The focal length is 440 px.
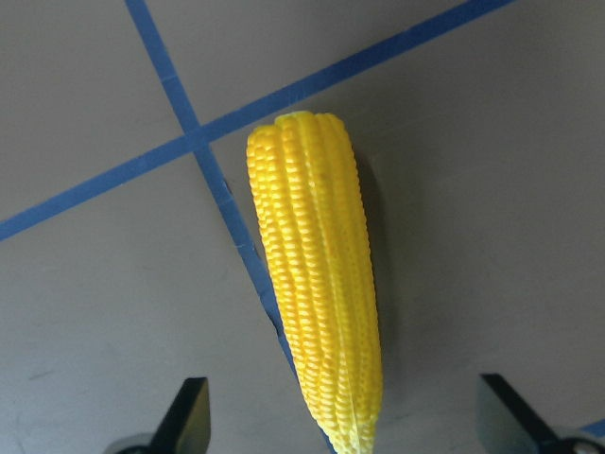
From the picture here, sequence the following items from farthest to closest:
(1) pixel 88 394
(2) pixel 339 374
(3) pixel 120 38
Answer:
(1) pixel 88 394 > (3) pixel 120 38 > (2) pixel 339 374

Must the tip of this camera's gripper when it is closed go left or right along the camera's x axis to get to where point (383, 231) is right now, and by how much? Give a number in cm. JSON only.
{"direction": "right", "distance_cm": 3.0}

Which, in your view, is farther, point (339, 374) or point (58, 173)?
point (58, 173)

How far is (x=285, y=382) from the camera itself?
0.823 feet

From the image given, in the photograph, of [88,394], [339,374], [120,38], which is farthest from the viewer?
[88,394]

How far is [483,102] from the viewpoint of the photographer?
0.738 ft

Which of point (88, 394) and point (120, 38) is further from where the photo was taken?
point (88, 394)

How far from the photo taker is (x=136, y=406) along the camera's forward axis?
0.257 m

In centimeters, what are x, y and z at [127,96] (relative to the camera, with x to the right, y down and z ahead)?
(-9.6, -7.0, 23.3)

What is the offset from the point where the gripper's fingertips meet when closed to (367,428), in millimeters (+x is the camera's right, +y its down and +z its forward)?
(18, 43, 58)

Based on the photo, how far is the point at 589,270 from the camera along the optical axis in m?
0.233

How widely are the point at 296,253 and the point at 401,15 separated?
0.132m

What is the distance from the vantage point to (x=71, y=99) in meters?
0.235

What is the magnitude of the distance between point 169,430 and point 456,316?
0.568 ft

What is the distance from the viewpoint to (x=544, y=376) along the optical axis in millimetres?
242

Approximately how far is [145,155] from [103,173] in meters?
0.026

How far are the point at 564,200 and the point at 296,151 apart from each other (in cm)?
14.7

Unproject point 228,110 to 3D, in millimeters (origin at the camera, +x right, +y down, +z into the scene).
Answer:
(-42, -61, 232)

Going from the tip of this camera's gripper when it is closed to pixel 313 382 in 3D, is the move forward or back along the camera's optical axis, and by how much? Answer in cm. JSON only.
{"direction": "forward", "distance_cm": 4.9}

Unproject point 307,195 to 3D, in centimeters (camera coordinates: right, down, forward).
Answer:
(0.0, -1.4, 19.2)

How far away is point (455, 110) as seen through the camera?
226 mm

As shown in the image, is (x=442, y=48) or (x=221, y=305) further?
(x=221, y=305)

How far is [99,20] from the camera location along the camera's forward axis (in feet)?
0.752

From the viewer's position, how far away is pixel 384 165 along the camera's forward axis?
232 millimetres

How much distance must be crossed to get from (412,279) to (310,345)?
71mm

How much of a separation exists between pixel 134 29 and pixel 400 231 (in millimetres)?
176

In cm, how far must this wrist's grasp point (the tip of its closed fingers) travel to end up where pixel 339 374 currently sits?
4.7
